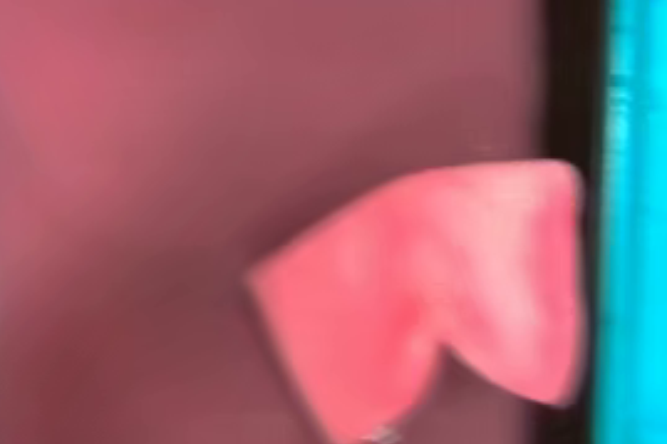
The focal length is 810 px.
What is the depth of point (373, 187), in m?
0.232
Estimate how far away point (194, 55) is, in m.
0.232
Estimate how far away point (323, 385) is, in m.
0.215
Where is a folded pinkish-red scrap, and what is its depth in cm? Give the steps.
Pixel: (430, 301)
Edges: (270, 337), (580, 269)
Size in pixels = sqrt((580 - 270)^2 + (337 - 269)^2) = 317 px
True size: about 8.0 cm
Distance = focal length * true size / size in pixels = 810 * 8.0 / 317 = 20.4 cm
